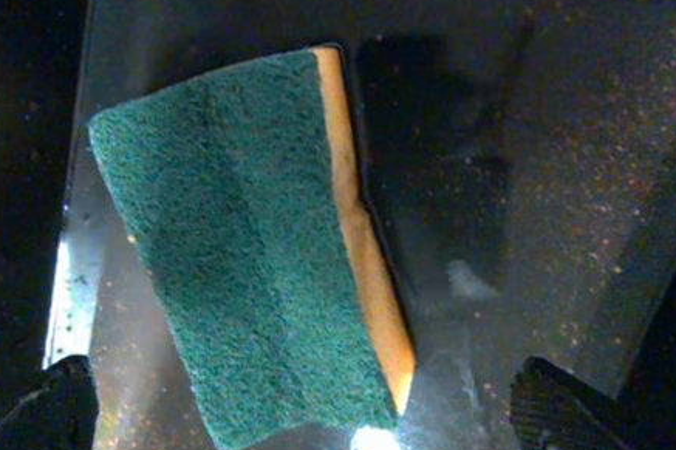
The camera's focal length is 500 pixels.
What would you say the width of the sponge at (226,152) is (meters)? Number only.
0.05

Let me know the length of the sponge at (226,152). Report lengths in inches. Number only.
3

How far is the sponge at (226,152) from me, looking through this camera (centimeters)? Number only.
11

